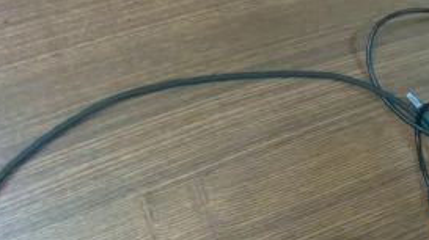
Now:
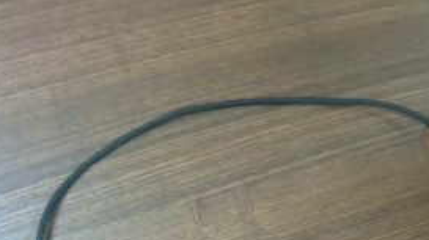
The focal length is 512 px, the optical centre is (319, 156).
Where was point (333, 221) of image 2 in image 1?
[295, 208]
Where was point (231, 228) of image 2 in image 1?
[186, 222]
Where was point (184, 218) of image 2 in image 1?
[133, 215]
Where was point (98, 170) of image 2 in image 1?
[33, 168]
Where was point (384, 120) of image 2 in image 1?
[343, 97]
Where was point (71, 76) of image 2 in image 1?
out of view
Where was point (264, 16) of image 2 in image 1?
out of view
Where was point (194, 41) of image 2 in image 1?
[133, 21]
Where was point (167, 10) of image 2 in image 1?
out of view
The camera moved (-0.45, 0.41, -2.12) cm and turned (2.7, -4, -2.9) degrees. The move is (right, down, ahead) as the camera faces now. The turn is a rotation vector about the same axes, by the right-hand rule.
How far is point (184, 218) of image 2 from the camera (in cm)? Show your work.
In image 1: (133, 215)
Lens distortion: small
Corrected for the turn = (133, 215) rotated by (-2.7, 4, 2.9) degrees = (168, 230)
Disparity in x = 168 - 184 = -16 px
Pixels from centre = 168 - 319 = -151 px
Depth = (focal length * move right - pixels from centre * move ahead) / disparity = (512 * (-0.45) - (-151) * (-2.12)) / (-16) = (-230.4 - 320.12) / (-16) = -550.52 / (-16) = 34.4 cm
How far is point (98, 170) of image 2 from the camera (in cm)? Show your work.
In image 1: (33, 168)
Lens distortion: small
Corrected for the turn = (33, 168) rotated by (-2.7, 4, 2.9) degrees = (77, 178)
Disparity in x = 77 - 98 = -21 px
Pixels from centre = 77 - 319 = -242 px
Depth = (focal length * move right - pixels from centre * move ahead) / disparity = (512 * (-0.45) - (-242) * (-2.12)) / (-21) = (-230.4 - 513.04) / (-21) = -743.44 / (-21) = 35.4 cm
